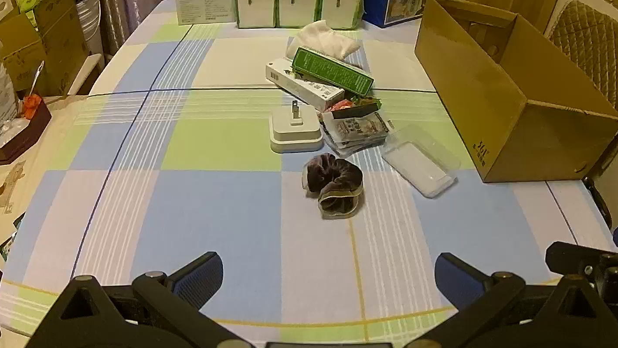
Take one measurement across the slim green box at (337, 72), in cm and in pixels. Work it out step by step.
True size ≈ 11.5 cm
Opposite edges: (294, 57), (371, 85)
Size in the image = √((371 − 294)² + (85 − 57)²) = 82 px
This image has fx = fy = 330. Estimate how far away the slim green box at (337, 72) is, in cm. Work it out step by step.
Depth = focal length × true size / size in the image = 330 × 11.5 / 82 = 46.3 cm
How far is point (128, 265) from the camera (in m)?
0.27
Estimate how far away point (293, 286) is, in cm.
27.8
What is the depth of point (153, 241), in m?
0.29
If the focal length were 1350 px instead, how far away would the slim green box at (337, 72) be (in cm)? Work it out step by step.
Depth = focal length × true size / size in the image = 1350 × 11.5 / 82 = 189.3 cm
